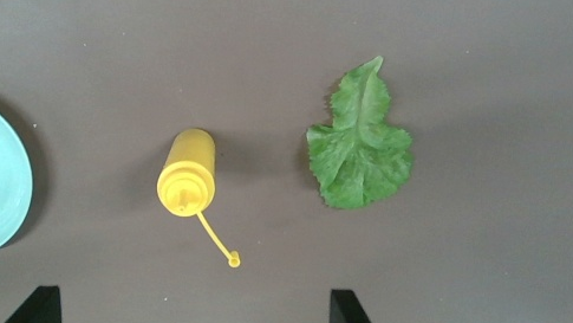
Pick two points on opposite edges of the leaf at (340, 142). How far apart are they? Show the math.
Actual size ≈ 8.7 cm
Opposite edges: (310, 153), (388, 125)
Apparent size = √((388 − 310)² + (153 − 125)²) = 83 px
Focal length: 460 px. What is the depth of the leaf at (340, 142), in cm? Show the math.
Distance = focal length × actual size / apparent size = 460 × 8.7 / 83 = 48.2 cm
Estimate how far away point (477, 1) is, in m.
0.479
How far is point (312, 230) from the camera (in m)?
0.537
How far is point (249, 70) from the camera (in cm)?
49.1
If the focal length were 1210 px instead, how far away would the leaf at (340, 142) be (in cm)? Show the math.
Distance = focal length × actual size / apparent size = 1210 × 8.7 / 83 = 126.8 cm
